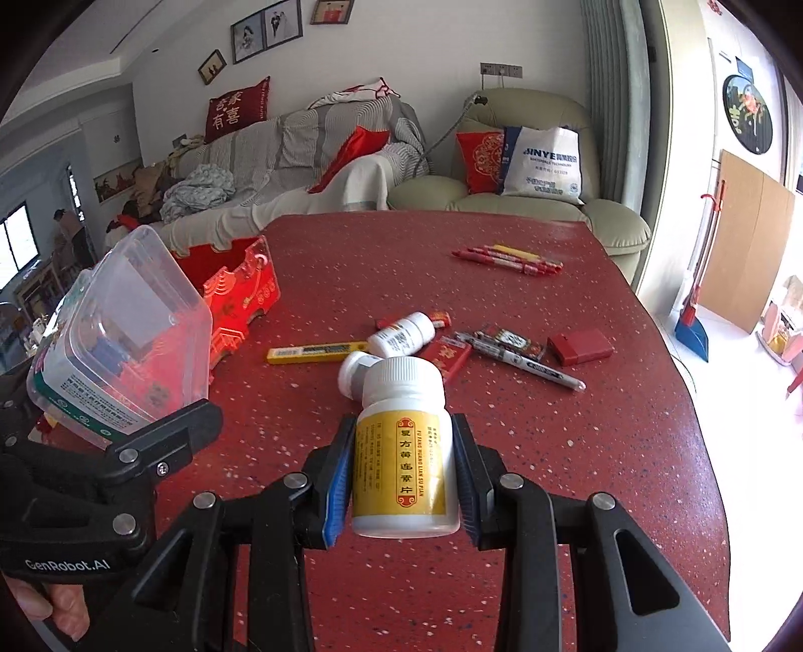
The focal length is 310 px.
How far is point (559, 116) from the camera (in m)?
1.11
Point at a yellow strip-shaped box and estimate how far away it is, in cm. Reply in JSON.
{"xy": [315, 352], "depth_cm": 29.0}
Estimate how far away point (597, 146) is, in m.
1.13
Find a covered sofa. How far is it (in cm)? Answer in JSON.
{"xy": [300, 150], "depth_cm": 157.1}
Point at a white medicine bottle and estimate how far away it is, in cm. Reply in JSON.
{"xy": [404, 451], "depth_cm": 8.9}
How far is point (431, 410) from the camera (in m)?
0.10
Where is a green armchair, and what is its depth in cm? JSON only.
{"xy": [526, 107], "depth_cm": 113.6}
